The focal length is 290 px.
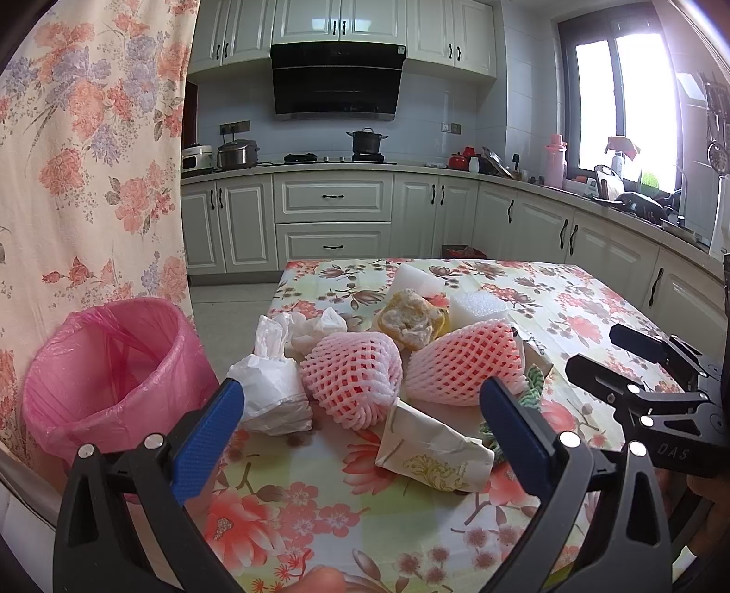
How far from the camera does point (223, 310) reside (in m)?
1.574

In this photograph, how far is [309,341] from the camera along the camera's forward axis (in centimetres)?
31.4

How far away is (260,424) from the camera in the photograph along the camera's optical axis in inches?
8.21

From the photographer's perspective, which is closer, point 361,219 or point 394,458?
point 394,458

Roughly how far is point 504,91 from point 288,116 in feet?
5.381

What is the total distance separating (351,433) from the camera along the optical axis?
0.783 ft

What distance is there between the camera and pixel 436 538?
14.8 cm

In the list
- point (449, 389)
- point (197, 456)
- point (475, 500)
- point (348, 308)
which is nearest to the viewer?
point (197, 456)

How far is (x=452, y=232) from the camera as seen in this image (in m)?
1.843

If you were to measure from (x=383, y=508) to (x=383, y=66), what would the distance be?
7.194 feet

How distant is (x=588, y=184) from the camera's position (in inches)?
48.72

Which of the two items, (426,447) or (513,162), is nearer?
(426,447)

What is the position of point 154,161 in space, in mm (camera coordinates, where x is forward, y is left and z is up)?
(440, 452, 294)

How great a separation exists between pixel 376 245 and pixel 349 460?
1690 mm

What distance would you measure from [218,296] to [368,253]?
1.038m

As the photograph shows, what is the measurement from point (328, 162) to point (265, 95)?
94.4 cm

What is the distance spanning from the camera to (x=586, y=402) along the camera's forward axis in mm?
247

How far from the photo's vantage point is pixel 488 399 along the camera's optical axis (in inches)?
4.02

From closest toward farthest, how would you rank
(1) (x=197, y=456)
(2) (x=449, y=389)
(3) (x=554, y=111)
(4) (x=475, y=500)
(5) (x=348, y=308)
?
(1) (x=197, y=456), (4) (x=475, y=500), (2) (x=449, y=389), (5) (x=348, y=308), (3) (x=554, y=111)

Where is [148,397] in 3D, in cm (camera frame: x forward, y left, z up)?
(16.5, 16.9, -7.8)

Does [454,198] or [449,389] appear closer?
[449,389]

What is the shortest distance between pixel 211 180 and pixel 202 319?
0.869m

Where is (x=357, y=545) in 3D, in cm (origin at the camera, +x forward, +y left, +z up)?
(14.5, 0.5, -17.6)
